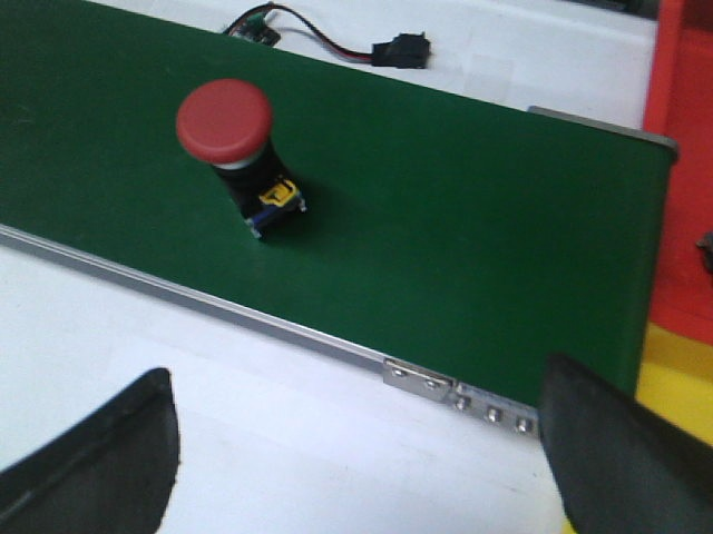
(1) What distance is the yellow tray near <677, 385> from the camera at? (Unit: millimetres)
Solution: 306mm.
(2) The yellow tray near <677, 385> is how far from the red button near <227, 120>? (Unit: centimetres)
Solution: 27.5cm.
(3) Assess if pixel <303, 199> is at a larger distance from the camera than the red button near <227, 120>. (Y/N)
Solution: Y.
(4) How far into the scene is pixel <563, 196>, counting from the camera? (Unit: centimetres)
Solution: 27.5cm.
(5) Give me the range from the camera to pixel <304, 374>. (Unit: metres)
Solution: 0.321m.
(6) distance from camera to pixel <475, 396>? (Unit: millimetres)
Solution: 244mm.
